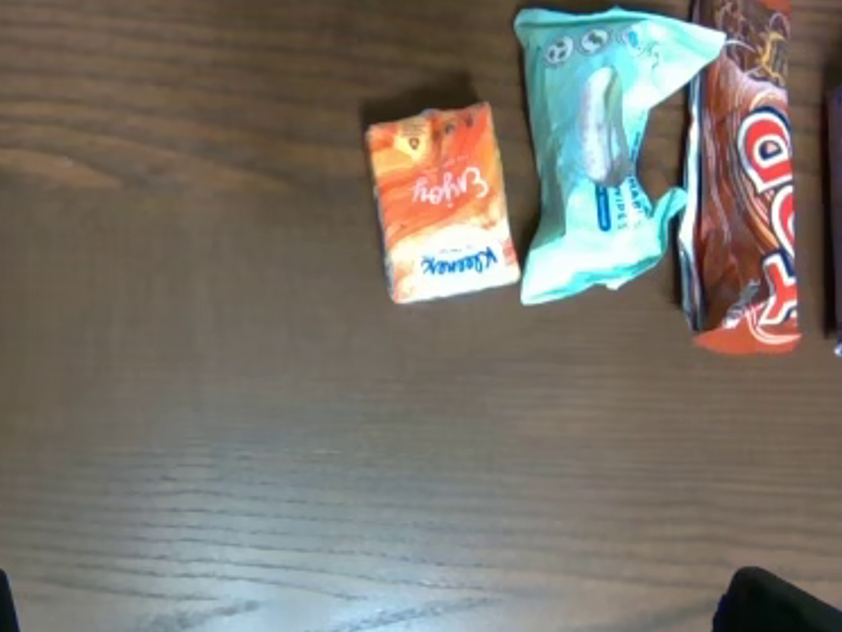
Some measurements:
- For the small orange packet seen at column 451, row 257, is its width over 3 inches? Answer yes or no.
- no
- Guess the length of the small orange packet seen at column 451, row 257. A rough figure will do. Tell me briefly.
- Maybe 3 inches.
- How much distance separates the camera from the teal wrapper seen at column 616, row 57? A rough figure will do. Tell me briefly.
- Roughly 11 inches.
